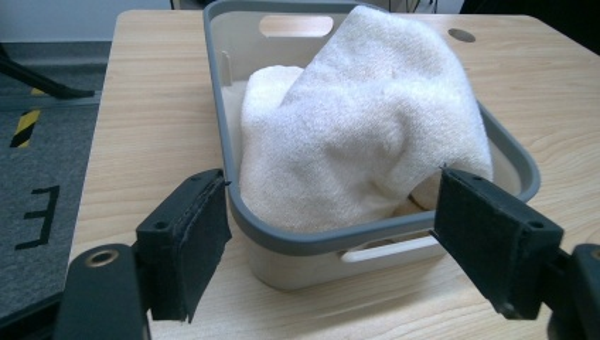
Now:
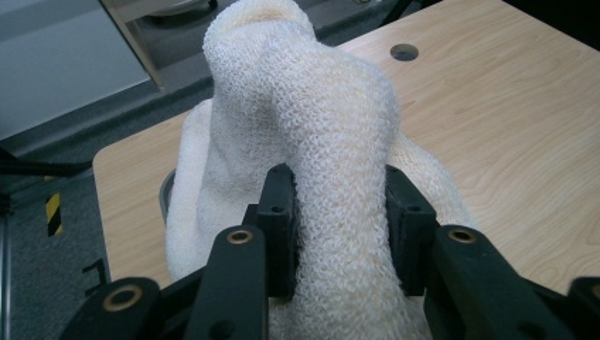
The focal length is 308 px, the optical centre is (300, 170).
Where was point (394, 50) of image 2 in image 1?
[451, 31]
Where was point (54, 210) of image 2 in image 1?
[27, 124]
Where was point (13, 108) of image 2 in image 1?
[30, 15]
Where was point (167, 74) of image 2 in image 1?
hidden
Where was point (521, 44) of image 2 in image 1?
[575, 61]
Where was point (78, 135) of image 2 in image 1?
[84, 67]
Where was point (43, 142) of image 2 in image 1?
[45, 61]
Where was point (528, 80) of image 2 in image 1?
[583, 86]
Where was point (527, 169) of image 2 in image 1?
[584, 147]
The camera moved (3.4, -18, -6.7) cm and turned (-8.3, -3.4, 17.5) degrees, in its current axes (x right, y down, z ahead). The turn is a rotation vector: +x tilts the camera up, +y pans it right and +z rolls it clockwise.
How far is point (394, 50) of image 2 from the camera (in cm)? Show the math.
Same point in image 1: (451, 31)
Lens distortion: small
With the camera's turn undone = (451, 31) rotated by (8.3, 3.4, -17.5) degrees = (427, -80)
Parallax in y = -80 - 50 = -130 px
Pixels from centre = -80 - 170 = -250 px
Depth = (focal length * move down - pixels from centre * move ahead) / parallax = (308 * (-18) - (-250) * (-6.7)) / (-130) = (-5544 - 1675) / (-130) = -7219 / (-130) = 55.5 cm
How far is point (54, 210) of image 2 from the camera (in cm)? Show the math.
Same point in image 1: (27, 124)
Lens distortion: small
With the camera's turn undone = (27, 124) rotated by (8.3, 3.4, -17.5) degrees = (47, 161)
Parallax in y = 161 - 210 = -49 px
Pixels from centre = 161 - 170 = -9 px
Depth = (focal length * move down - pixels from centre * move ahead) / parallax = (308 * (-18) - (-9) * (-6.7)) / (-49) = (-5544 - 60.3) / (-49) = -5604.3 / (-49) = 114.4 cm
